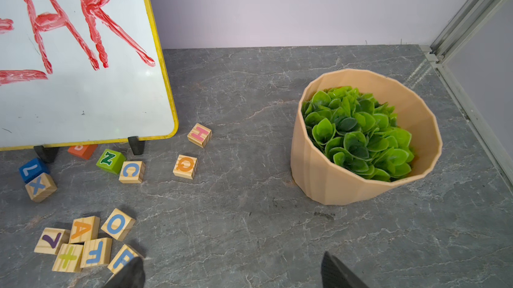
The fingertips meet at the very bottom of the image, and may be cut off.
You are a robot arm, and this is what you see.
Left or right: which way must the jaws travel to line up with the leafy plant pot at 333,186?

Right

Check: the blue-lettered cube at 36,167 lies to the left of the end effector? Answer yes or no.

Yes

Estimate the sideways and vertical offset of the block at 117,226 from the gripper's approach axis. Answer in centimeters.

Left 16 centimeters, down 12 centimeters

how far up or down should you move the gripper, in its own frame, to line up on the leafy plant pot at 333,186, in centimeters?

Down 4 centimeters

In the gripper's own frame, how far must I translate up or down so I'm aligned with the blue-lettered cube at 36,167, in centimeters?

Down 8 centimeters

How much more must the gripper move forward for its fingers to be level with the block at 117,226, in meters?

0.14 meters

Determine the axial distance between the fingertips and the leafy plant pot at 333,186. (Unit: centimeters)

12 centimeters

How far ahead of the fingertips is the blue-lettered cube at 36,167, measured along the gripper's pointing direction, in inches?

8 inches

